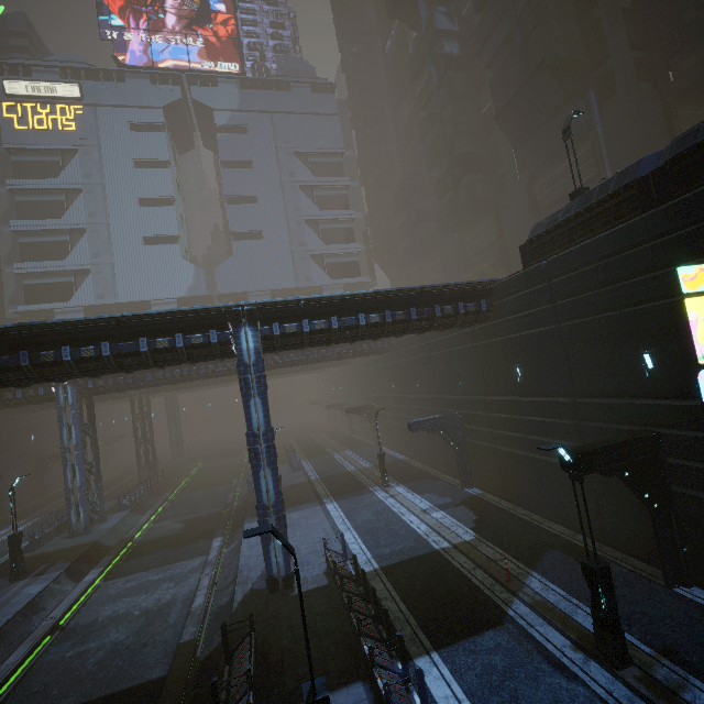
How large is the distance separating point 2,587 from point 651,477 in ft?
102

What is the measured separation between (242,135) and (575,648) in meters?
69.0

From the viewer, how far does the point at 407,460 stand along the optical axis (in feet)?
106

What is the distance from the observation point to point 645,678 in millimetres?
8484

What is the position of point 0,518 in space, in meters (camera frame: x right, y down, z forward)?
(-34.88, 16.54, 34.94)

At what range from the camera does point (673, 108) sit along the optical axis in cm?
2458

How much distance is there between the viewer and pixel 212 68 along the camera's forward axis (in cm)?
5747

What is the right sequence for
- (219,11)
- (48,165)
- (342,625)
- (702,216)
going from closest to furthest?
(702,216) < (342,625) < (48,165) < (219,11)

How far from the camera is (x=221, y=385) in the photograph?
57406 millimetres

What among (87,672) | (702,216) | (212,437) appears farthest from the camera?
(212,437)

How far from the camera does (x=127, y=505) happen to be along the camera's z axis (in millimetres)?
30812

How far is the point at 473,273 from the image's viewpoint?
42.1 m

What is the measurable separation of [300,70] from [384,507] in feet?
248

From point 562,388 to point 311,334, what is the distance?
449 inches

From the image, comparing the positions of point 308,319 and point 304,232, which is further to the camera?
point 304,232

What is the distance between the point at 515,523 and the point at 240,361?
15.2m

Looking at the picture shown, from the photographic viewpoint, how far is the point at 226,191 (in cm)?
5588

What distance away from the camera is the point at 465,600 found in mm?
12289

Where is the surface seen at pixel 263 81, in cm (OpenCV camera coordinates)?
(-1501, -4577, 5966)

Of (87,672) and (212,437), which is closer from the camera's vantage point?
(87,672)

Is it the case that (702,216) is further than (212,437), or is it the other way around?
(212,437)

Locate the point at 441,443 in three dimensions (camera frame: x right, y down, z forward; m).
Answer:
(6.72, 6.88, 26.38)

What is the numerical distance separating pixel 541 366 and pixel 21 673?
24546 millimetres
